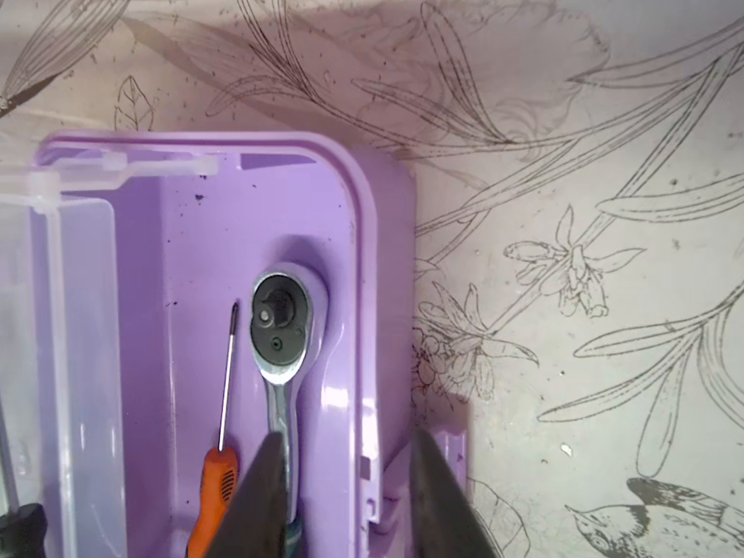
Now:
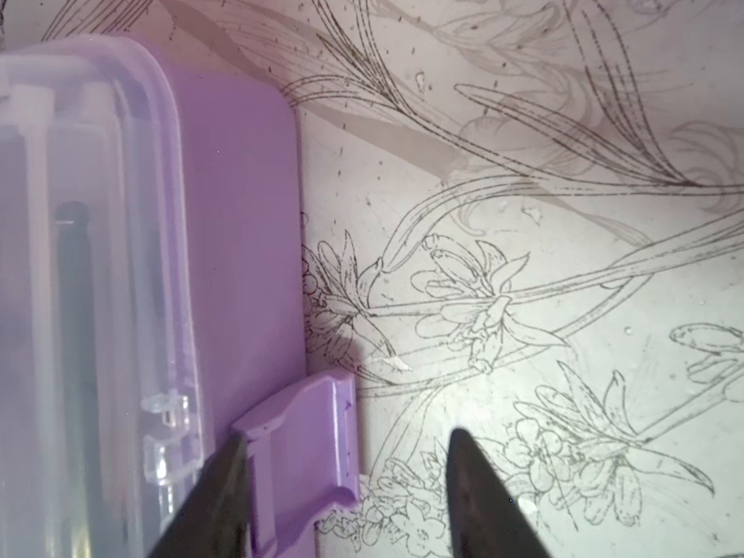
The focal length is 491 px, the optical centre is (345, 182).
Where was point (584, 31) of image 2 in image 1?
[436, 37]
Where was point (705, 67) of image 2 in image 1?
[513, 59]
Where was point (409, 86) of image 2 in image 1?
[319, 82]
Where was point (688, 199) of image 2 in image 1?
[509, 153]
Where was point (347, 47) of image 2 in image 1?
[272, 54]
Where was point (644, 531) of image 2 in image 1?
[496, 402]
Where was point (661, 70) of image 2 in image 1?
[487, 63]
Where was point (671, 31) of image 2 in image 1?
[491, 35]
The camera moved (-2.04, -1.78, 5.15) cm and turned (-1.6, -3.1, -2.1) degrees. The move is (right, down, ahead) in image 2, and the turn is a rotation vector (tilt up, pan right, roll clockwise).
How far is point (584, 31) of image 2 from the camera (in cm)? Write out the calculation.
Same point in image 1: (436, 37)
Lens distortion: small, but non-square pixels can throw off triangulation
Estimated depth ≈ 14.4 cm
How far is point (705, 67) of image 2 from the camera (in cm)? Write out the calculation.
Same point in image 1: (513, 59)
Lens distortion: small, but non-square pixels can throw off triangulation
Estimated depth ≈ 13.2 cm
